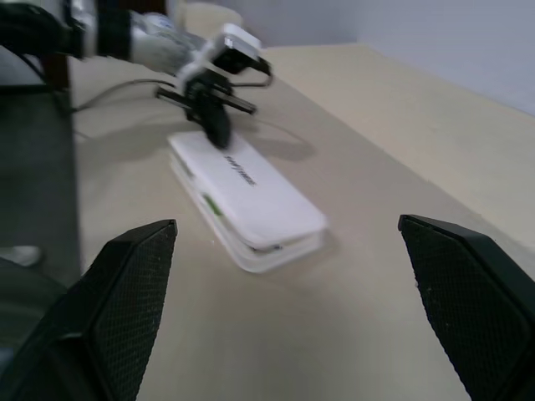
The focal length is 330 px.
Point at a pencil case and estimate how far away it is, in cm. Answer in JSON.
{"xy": [259, 205], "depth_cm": 30.7}
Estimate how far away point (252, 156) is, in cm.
37.5
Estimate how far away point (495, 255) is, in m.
0.068
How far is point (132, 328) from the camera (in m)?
0.067
